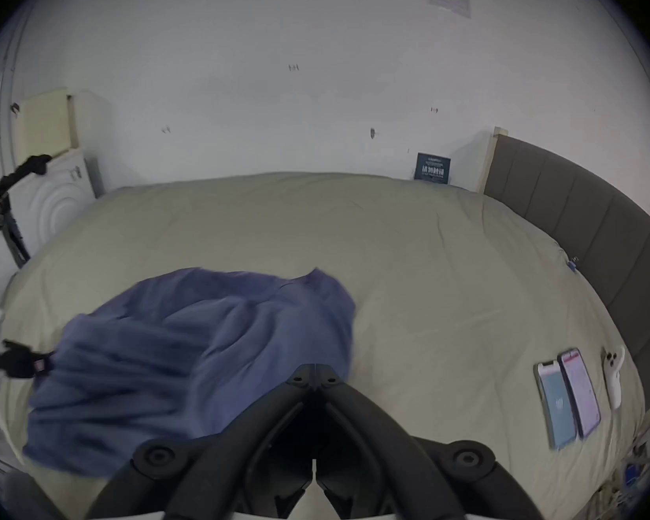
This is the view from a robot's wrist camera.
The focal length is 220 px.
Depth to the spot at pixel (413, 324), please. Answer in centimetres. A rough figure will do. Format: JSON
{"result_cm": 28}
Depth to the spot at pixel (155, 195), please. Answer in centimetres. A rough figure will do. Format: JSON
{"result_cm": 70}
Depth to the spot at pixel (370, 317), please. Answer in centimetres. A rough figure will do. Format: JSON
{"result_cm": 29}
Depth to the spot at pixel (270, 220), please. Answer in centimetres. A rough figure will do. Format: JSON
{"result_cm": 50}
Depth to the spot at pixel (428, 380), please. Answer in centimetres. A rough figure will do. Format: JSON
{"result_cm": 22}
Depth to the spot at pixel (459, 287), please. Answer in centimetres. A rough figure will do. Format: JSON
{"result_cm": 34}
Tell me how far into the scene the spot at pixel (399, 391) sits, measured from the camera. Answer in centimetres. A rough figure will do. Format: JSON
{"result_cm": 21}
